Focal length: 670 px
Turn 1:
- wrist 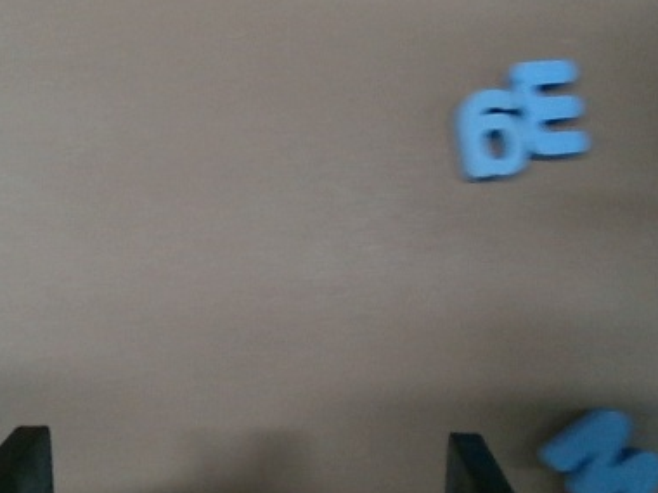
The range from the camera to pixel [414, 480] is 236 mm.
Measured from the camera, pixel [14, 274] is 215 mm away.
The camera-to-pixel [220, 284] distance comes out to 229 mm.
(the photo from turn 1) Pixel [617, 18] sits 272 mm from the camera.
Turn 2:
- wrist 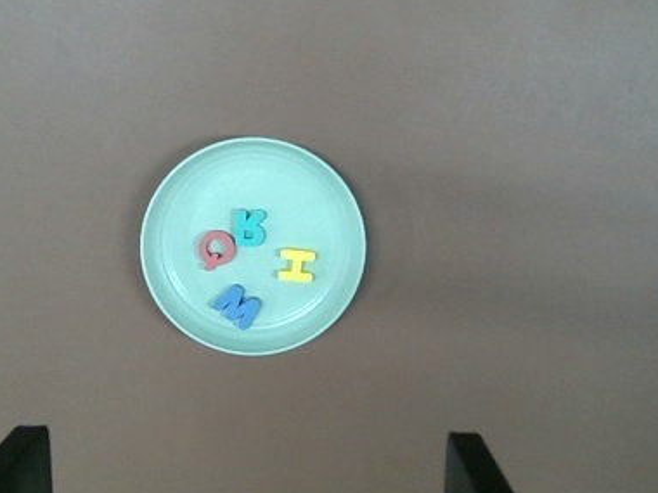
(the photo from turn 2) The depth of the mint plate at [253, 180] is 603 mm.
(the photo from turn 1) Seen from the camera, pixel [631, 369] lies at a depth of 258 mm.
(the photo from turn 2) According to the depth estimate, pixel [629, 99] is 632 mm from the camera.
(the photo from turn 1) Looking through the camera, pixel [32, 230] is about 217 mm away.
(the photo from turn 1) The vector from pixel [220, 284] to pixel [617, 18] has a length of 191 mm.
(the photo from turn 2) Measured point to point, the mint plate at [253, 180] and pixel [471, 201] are 206 mm apart.
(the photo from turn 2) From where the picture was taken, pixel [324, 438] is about 679 mm away.
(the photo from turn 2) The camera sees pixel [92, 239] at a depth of 603 mm.
